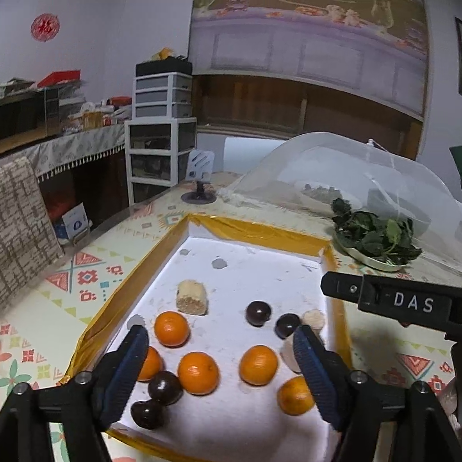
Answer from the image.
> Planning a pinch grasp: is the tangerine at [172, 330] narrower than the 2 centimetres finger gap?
No.
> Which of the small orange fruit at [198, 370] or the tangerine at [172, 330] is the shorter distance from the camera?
The small orange fruit.
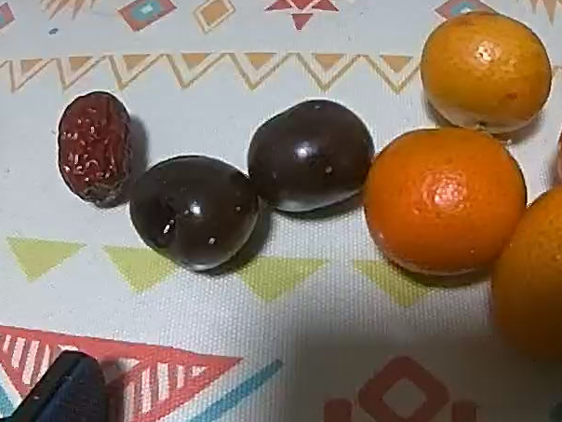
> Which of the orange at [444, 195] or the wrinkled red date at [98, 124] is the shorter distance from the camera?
The orange.
